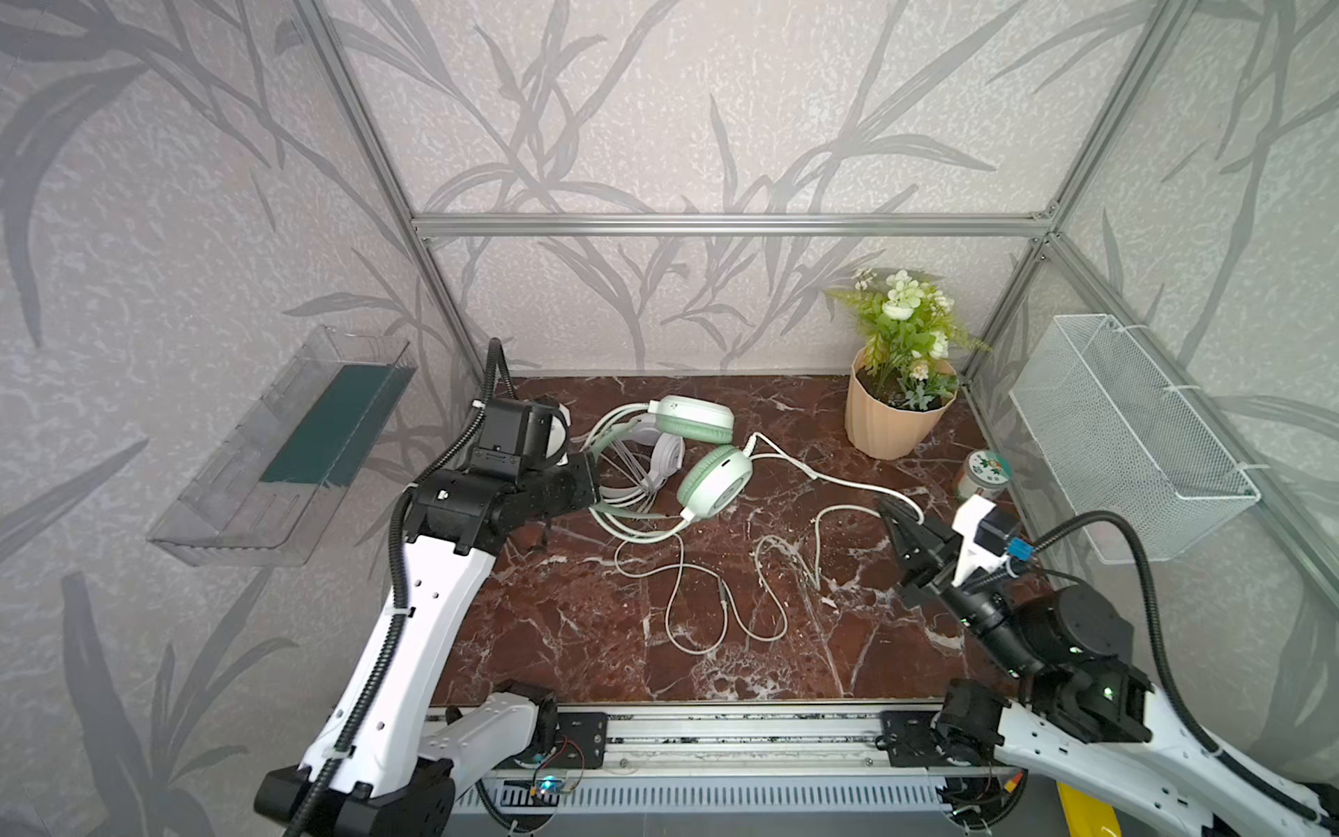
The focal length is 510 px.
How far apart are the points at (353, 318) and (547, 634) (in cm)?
61.0
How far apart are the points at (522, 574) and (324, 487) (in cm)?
39.0
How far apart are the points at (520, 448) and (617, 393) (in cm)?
70.1
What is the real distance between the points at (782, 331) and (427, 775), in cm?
100.6
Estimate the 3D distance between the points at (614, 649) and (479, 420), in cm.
50.6
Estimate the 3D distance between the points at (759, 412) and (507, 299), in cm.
60.7
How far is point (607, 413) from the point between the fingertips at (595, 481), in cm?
10.0
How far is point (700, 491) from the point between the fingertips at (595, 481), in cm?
18.0
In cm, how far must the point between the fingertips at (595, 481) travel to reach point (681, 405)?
18.2
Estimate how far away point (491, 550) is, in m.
0.45
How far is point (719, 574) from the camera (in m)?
0.92
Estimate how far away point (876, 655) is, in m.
0.84
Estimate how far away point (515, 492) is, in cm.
48.1
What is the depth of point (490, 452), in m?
0.50
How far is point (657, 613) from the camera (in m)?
0.88
